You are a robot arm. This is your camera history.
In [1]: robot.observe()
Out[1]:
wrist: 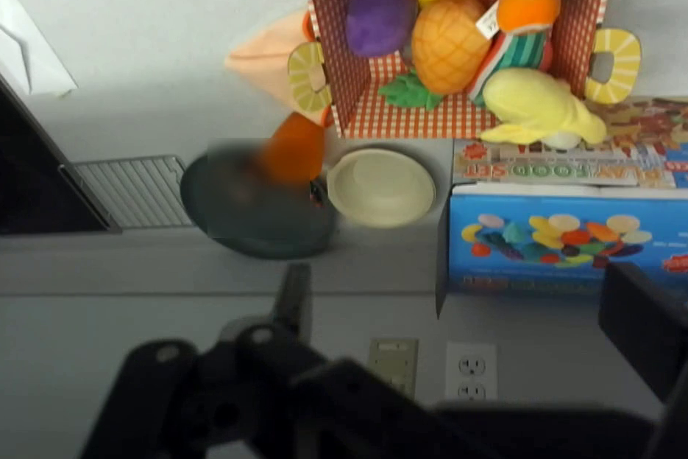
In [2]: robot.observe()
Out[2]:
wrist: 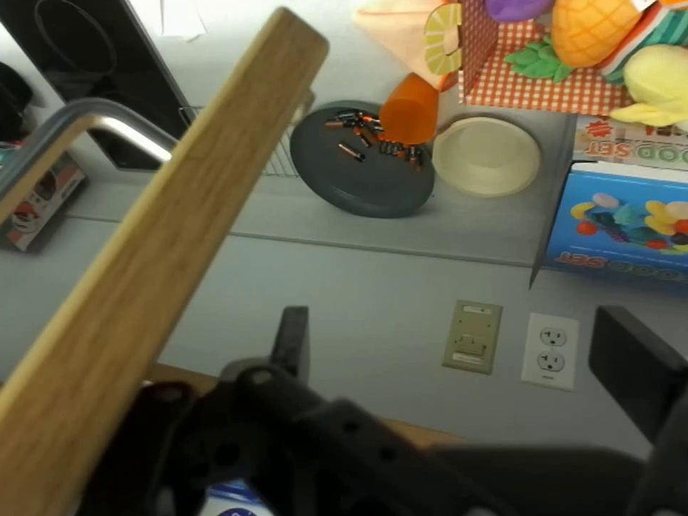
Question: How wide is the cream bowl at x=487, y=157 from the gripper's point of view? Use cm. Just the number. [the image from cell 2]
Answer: 16.0

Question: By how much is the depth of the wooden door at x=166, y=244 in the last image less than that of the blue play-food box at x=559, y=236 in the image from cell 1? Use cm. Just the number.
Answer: 49.7

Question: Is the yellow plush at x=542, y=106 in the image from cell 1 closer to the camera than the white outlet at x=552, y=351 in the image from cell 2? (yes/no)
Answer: Yes.

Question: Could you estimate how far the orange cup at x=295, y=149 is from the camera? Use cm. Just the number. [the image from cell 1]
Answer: 72.1

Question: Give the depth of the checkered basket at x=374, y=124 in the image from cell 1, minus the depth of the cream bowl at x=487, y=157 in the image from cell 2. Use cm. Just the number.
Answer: -18.4

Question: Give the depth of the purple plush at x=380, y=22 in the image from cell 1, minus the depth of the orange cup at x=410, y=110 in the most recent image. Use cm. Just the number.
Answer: -16.5

